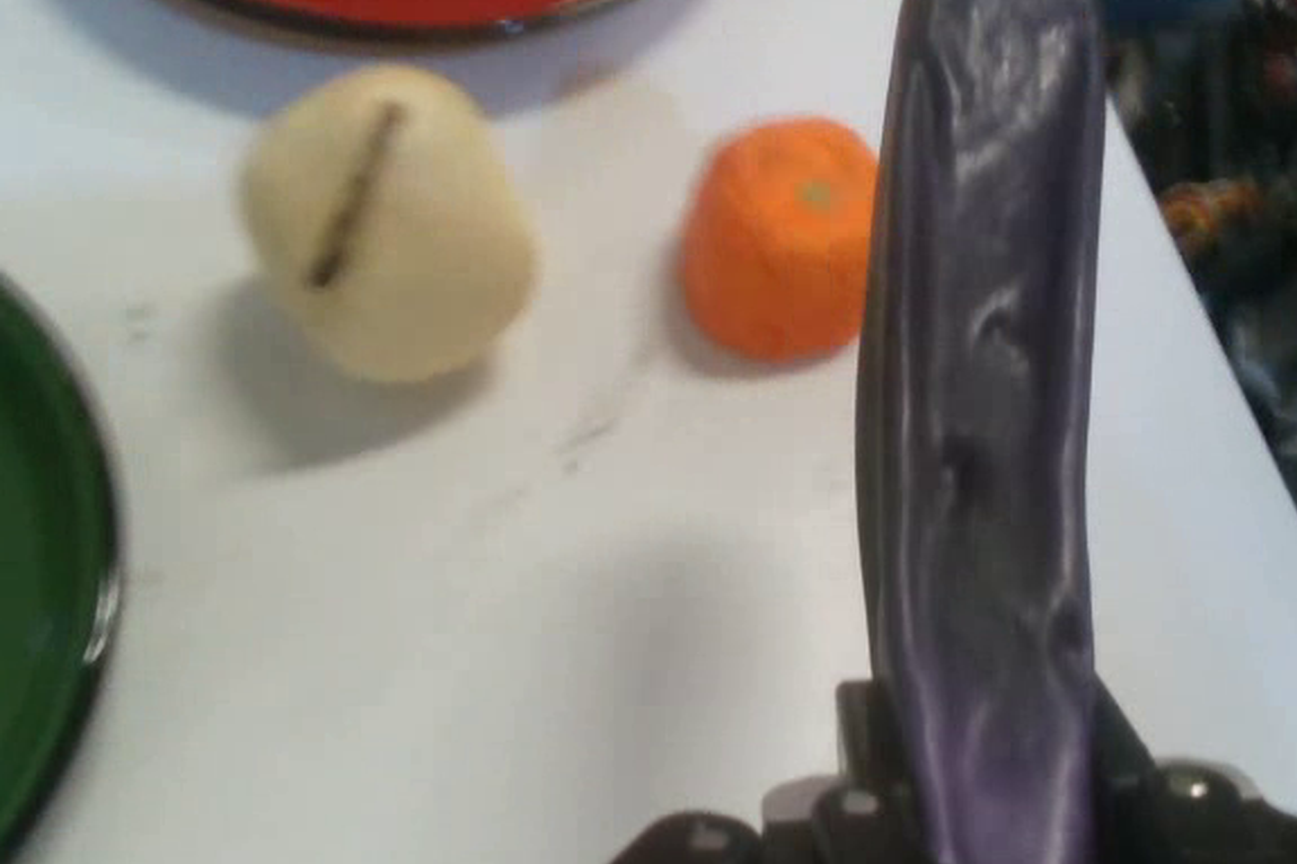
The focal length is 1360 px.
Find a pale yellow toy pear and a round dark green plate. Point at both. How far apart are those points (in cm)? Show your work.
Pale yellow toy pear: at (389, 222), depth ≈ 31.5 cm
Round dark green plate: at (53, 596), depth ≈ 33.3 cm
Gap across the image ≈ 12.2 cm
Depth gap = 33.3 - 31.5 = 1.8 cm
Distance = √(gap across the image² + depth gap²) = √(12.2² + 1.8²) = 12.3 cm
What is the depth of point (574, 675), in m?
0.360
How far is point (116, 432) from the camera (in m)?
0.365
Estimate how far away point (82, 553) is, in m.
0.325
